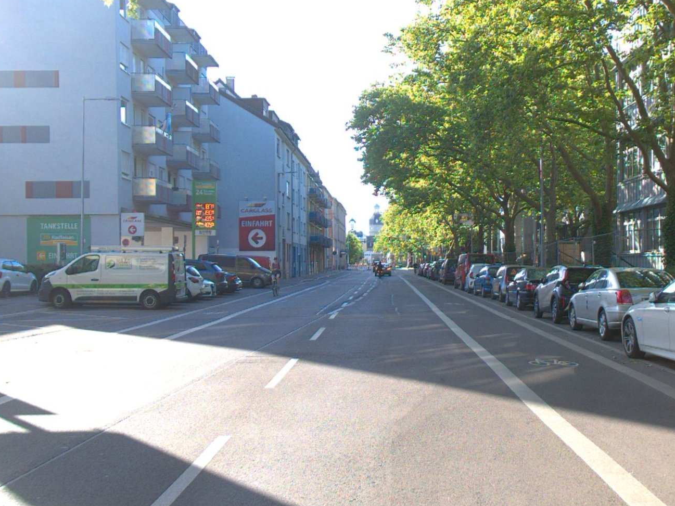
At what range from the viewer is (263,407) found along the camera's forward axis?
9.22m

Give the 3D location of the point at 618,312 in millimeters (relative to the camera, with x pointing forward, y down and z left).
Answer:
(16340, 1136, -5587)

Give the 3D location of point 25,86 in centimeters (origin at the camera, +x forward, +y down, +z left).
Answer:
(4657, -853, 1662)

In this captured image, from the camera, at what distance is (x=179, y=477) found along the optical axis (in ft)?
20.5

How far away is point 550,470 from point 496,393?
3593 millimetres

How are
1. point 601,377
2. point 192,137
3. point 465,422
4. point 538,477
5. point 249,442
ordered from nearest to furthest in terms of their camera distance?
1. point 538,477
2. point 249,442
3. point 465,422
4. point 601,377
5. point 192,137

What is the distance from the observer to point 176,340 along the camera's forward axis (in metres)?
17.6

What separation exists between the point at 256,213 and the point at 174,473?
65.5 metres

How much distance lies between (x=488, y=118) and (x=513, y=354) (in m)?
18.1

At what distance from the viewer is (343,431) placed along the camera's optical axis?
794 centimetres

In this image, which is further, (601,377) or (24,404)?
(601,377)

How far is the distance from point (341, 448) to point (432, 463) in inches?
38.5

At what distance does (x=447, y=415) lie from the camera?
8.59 metres

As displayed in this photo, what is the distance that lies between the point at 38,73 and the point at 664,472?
150 ft

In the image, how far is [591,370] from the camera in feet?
39.4

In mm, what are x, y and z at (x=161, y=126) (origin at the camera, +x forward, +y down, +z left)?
(55253, -7767, 11315)

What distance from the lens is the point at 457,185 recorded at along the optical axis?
209 feet

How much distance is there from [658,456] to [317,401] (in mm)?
3979

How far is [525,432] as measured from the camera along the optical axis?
7.77 meters

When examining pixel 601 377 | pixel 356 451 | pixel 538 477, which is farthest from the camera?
pixel 601 377

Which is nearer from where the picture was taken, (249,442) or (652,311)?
(249,442)

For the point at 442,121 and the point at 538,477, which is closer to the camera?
the point at 538,477

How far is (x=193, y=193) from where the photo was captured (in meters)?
53.9
